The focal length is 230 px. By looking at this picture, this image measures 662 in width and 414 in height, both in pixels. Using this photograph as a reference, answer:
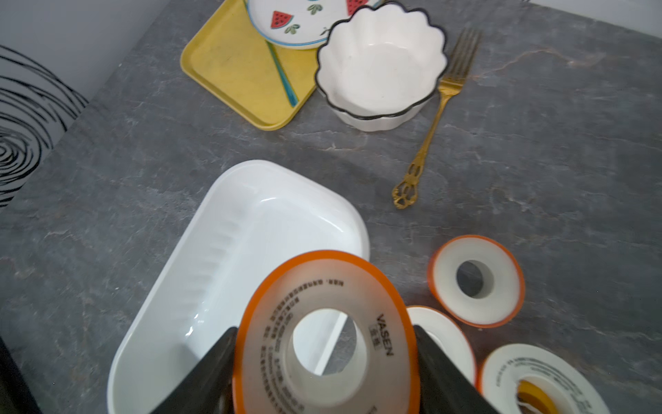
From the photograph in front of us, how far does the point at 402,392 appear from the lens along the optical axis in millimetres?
71

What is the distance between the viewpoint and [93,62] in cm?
42.9

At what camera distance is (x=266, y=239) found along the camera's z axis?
0.267 meters

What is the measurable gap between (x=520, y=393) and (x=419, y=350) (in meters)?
0.179

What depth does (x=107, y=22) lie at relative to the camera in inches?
16.53

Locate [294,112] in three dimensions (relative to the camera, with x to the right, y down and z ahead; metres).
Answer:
(-0.037, -0.110, 0.292)

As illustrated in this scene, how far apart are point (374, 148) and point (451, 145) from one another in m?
0.083

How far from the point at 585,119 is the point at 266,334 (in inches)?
13.76

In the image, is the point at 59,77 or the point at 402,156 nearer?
the point at 402,156

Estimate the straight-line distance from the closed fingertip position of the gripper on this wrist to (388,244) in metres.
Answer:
0.164

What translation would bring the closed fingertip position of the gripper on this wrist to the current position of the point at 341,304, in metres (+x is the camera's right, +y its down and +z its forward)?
(0.006, -0.017, -0.009)

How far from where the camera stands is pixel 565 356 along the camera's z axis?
0.197 meters

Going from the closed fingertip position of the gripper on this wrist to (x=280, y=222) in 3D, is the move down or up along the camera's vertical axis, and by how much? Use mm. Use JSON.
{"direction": "up", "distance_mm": 34}

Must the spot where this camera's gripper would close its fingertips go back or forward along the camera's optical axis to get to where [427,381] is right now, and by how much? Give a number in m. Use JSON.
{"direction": "back", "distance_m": 0.031}

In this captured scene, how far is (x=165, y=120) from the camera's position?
0.349 meters

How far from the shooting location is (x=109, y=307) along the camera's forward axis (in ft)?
0.953

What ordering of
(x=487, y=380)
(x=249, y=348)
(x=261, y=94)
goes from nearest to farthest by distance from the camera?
(x=249, y=348) < (x=487, y=380) < (x=261, y=94)

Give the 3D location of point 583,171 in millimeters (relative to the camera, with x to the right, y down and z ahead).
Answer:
(254, -31, 226)

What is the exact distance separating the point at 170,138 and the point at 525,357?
45.3 cm

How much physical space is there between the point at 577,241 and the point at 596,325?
2.62 inches

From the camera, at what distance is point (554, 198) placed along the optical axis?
225 millimetres

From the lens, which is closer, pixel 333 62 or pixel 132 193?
pixel 333 62

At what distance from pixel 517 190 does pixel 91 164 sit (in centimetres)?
56.9

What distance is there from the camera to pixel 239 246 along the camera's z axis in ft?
0.889

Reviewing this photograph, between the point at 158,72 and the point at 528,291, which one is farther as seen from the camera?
the point at 158,72

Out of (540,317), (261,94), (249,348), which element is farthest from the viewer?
(261,94)

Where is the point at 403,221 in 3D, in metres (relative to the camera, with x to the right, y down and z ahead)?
(0.085, 0.015, 0.246)
